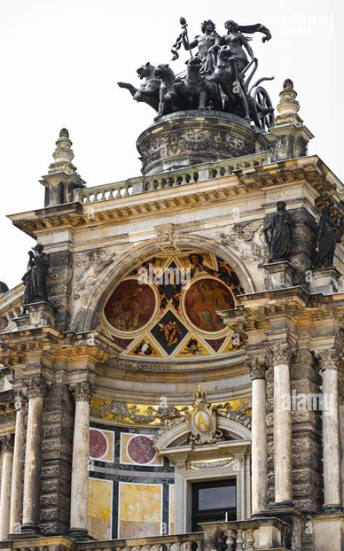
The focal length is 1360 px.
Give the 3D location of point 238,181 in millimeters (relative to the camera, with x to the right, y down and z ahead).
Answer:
(1503, -2120, 30661)

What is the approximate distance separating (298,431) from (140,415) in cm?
557

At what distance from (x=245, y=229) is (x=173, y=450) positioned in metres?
5.69

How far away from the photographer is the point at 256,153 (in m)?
31.5

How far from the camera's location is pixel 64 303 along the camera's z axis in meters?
31.8

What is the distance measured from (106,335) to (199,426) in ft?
10.1

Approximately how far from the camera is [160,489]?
32383 mm

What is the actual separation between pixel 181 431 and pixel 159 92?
9.05 meters

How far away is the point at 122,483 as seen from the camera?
32.1m

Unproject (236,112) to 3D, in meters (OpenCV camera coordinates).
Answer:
(1.67, -4.26, 35.59)

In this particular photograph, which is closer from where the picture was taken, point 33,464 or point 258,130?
point 33,464

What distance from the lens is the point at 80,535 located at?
2989cm

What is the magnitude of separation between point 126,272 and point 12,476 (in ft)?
18.2

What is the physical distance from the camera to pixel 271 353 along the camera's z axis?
94.6 ft

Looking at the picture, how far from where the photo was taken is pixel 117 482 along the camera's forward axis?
3210cm

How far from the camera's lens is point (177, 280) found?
32442 mm

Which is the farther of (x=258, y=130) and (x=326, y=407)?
(x=258, y=130)

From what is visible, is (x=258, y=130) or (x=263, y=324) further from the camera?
(x=258, y=130)

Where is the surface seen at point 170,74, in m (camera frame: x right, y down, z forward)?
(-0.03, -5.18, 35.28)

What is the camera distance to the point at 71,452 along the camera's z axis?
30828 mm

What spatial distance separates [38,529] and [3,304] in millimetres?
12309
